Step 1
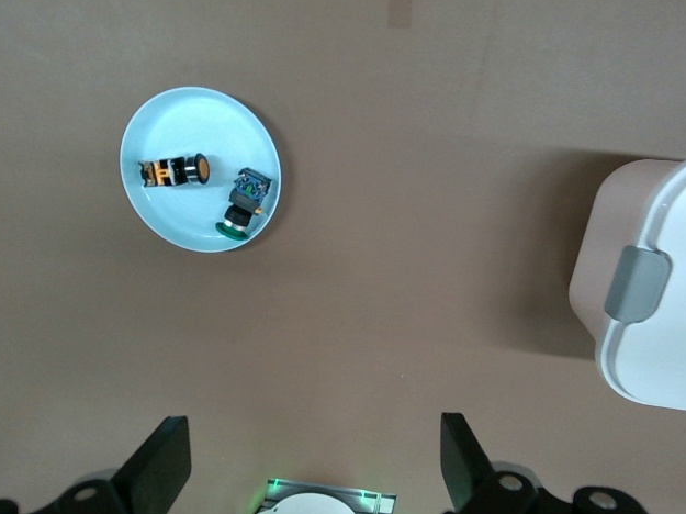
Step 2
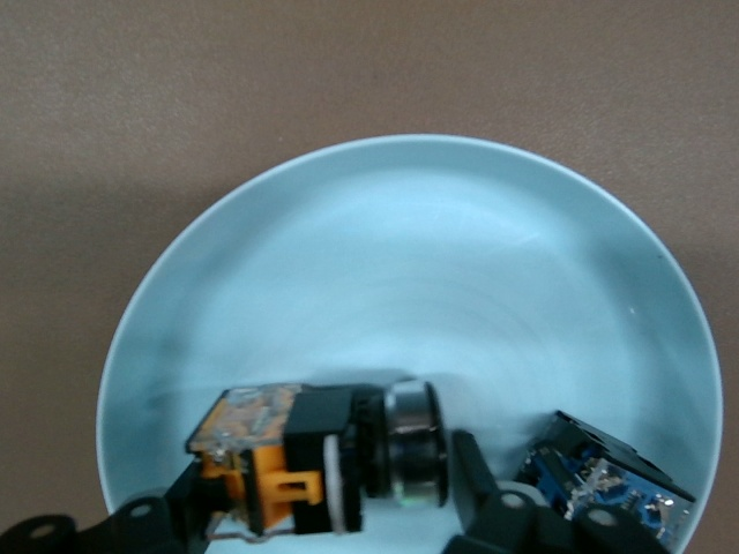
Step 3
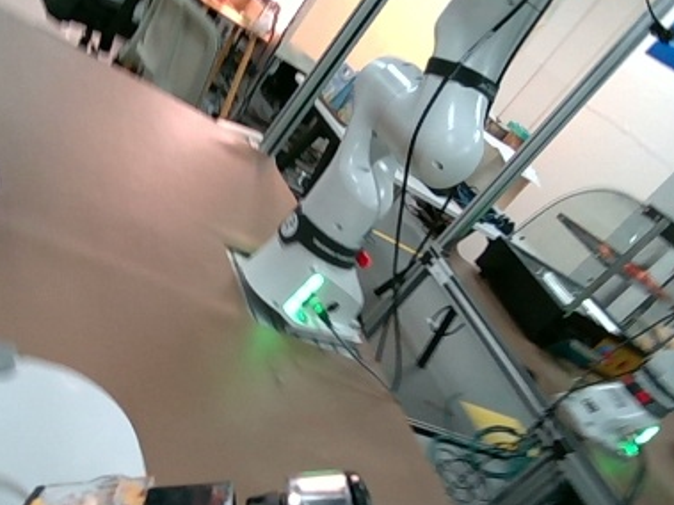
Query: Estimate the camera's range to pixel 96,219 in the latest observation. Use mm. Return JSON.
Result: {"value_mm": 947}
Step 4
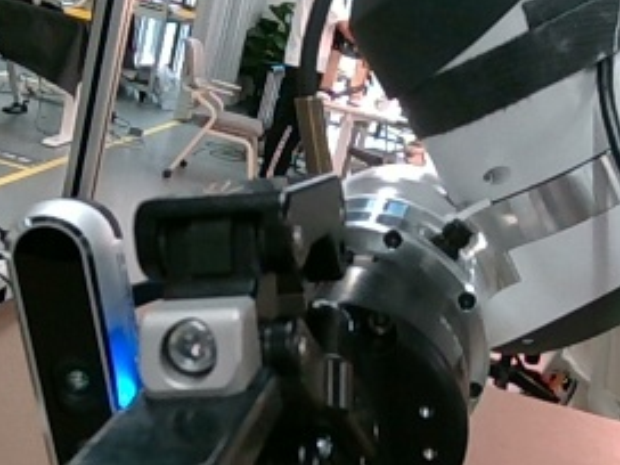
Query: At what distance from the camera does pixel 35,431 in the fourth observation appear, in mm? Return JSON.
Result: {"value_mm": 956}
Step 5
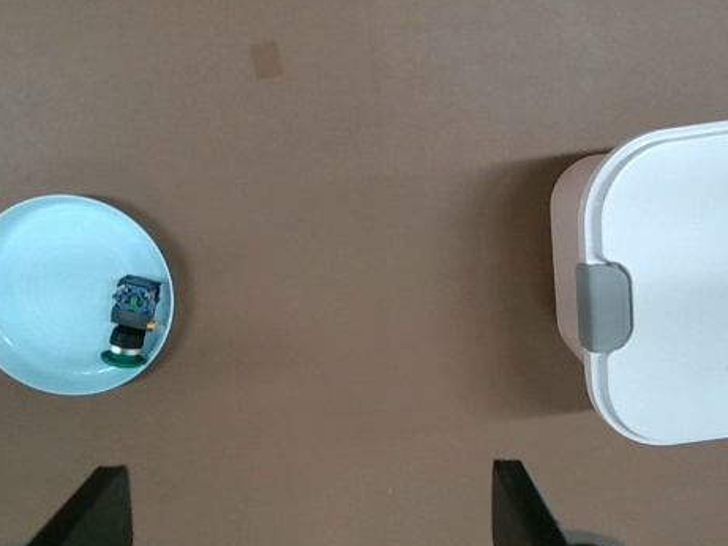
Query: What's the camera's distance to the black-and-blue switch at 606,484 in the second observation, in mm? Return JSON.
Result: {"value_mm": 128}
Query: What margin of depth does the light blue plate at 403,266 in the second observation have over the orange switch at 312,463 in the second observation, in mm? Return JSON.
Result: {"value_mm": 28}
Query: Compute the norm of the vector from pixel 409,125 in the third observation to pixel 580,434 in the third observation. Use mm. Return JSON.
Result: {"value_mm": 1027}
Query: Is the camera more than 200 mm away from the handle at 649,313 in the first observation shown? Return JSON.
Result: {"value": true}
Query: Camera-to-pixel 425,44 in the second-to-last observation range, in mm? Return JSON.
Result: {"value_mm": 325}
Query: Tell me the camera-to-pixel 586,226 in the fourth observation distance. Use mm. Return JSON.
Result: {"value_mm": 320}
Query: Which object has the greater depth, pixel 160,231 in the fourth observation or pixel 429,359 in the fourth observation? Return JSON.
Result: {"value": "pixel 429,359 in the fourth observation"}
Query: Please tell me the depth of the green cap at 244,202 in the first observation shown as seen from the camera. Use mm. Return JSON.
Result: {"value_mm": 480}
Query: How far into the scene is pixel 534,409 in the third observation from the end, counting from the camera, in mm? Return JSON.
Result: {"value_mm": 1656}
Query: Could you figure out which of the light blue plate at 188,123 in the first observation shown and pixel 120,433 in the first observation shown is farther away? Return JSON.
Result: {"value": "pixel 120,433 in the first observation shown"}
